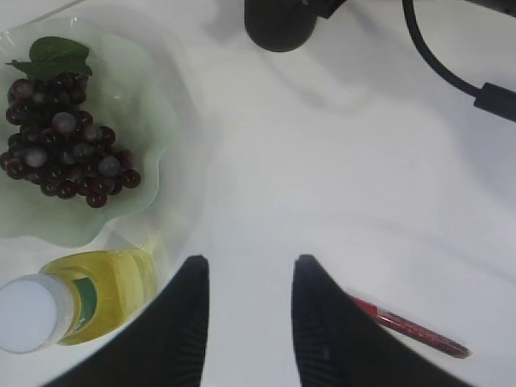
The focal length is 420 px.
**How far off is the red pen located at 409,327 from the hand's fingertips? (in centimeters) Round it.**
35 centimetres.

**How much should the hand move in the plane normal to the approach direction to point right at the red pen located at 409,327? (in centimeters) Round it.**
Right by 16 centimetres; down by 21 centimetres.

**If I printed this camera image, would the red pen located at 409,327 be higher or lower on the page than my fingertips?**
Lower.

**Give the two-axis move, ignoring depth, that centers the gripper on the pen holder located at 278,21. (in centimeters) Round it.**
Right by 3 centimetres; up by 6 centimetres.

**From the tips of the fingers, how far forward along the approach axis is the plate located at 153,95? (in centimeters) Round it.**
31 centimetres.

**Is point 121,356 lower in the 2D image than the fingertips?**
Yes.

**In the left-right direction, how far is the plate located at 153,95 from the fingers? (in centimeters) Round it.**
Left by 9 centimetres.

